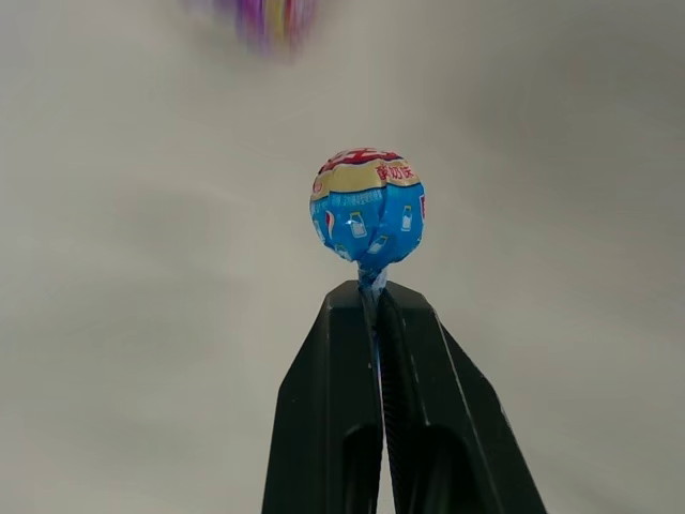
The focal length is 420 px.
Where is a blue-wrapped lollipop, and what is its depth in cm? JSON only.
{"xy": [367, 206], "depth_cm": 8.8}
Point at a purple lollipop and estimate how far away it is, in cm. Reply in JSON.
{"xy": [267, 19], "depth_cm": 16.2}
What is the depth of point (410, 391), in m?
0.064
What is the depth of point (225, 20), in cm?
16.4
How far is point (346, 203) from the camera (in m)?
0.090
